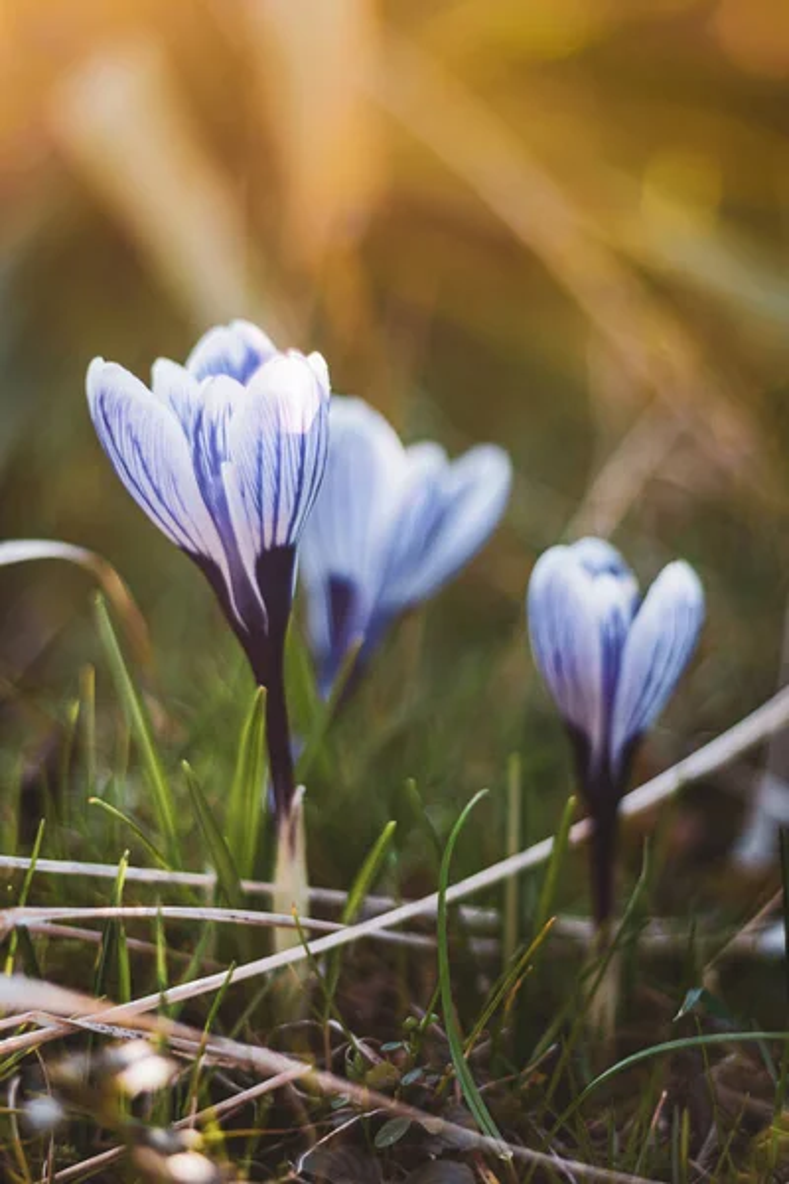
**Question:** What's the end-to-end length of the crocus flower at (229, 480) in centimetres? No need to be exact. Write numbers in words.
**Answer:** seven centimetres

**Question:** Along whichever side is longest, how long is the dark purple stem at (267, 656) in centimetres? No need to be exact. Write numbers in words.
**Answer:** four centimetres

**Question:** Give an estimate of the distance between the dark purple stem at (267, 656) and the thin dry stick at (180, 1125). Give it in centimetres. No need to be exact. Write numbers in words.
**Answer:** seven centimetres

